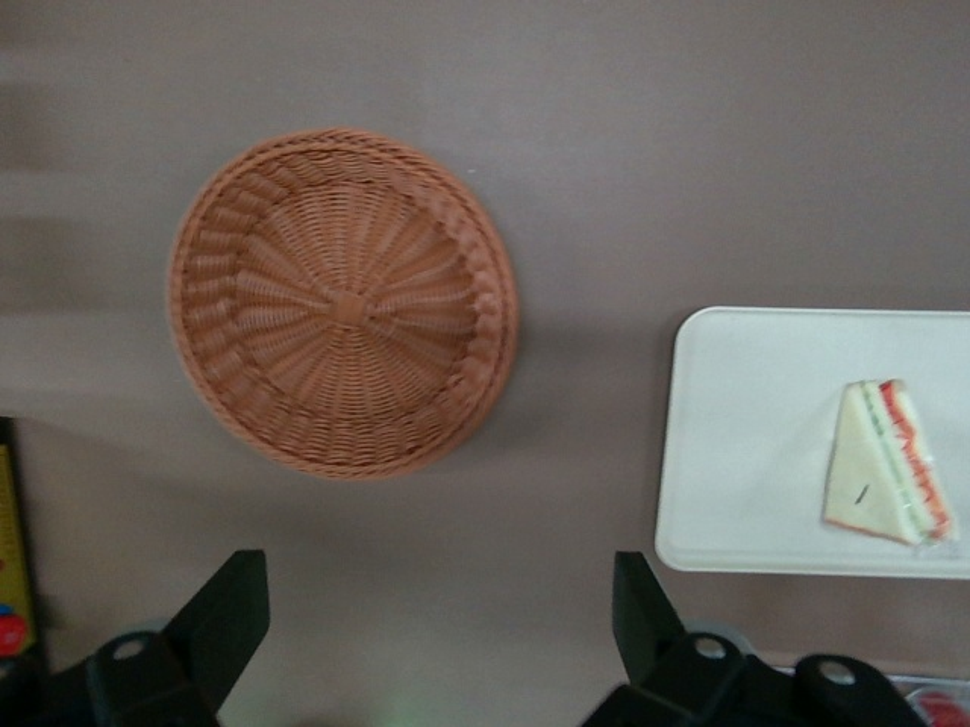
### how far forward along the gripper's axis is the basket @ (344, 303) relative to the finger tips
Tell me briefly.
373 mm along the approach axis.

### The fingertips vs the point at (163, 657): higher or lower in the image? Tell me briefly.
The fingertips are higher in the image.

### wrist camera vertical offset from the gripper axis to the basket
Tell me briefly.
Estimate: 52 mm up.

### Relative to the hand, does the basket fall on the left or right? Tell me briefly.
It's left for the basket.

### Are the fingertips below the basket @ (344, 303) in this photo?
Yes.

